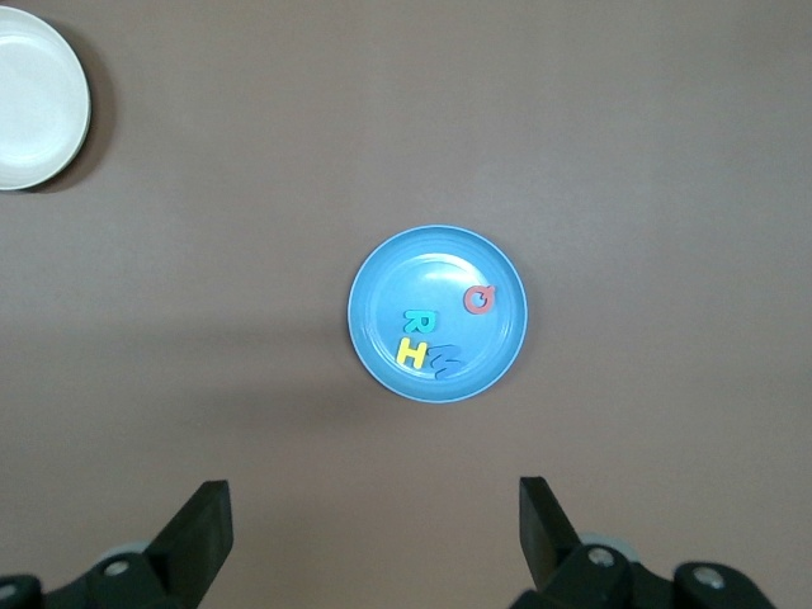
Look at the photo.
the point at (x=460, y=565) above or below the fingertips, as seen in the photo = Below
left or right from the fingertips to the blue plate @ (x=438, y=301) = Right
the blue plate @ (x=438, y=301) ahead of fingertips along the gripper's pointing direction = 0.399 m
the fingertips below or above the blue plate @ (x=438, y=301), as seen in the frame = Below
